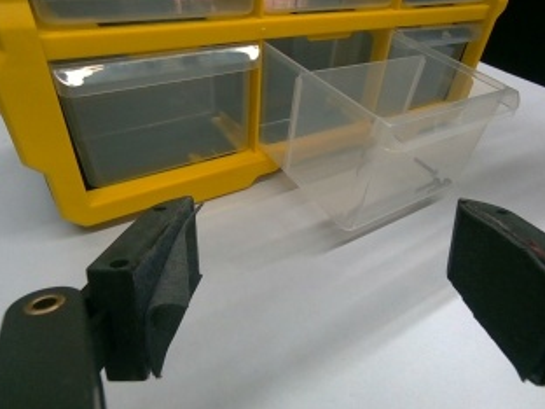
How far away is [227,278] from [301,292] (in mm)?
44

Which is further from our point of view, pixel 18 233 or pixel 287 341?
pixel 18 233

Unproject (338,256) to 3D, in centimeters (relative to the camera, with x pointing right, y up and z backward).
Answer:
(4.3, -3.4, -24.8)

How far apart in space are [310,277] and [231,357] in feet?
0.227

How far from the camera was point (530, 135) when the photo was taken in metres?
0.412

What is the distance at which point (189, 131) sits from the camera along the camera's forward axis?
10.16 inches

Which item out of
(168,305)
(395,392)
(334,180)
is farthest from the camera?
(334,180)

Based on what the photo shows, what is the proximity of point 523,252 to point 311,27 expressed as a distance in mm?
221

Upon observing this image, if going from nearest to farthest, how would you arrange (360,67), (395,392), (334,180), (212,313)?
(395,392) → (212,313) → (334,180) → (360,67)

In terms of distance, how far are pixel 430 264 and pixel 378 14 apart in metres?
0.184

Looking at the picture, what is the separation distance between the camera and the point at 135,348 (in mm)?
71

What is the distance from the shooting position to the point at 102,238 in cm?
24.5

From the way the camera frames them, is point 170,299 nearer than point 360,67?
Yes

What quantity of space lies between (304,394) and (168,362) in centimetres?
6.7

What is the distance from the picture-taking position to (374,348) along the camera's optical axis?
0.647ft

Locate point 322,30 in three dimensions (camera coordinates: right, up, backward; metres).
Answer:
(0.034, 0.119, -0.257)

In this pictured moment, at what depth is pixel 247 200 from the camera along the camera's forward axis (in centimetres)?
28.7

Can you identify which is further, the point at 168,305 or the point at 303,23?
the point at 303,23

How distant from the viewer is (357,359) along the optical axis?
0.630ft

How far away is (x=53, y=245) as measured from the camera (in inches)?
9.35

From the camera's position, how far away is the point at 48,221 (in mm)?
254

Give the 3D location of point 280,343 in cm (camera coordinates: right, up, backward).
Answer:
(0.4, -7.2, -19.6)

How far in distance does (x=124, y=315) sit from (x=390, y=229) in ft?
0.763
